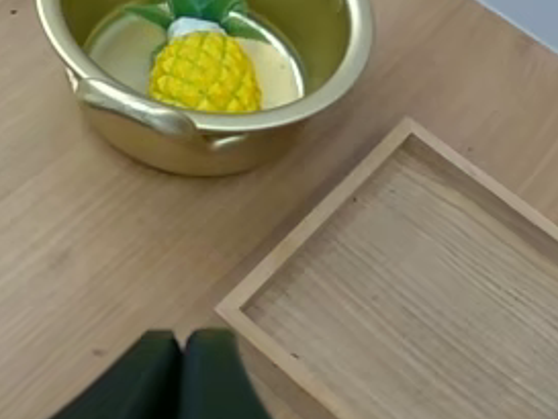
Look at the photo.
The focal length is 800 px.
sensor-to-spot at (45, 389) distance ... 33.8 cm
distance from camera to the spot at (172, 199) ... 39.9 cm
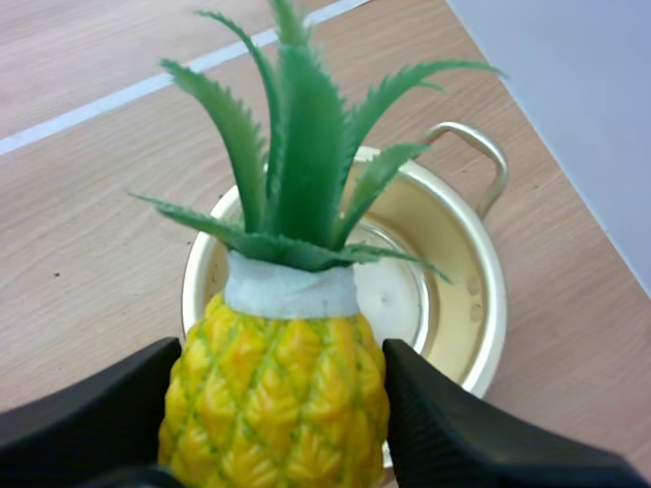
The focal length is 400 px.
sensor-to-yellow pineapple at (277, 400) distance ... 7.8 cm
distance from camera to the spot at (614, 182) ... 26.5 cm
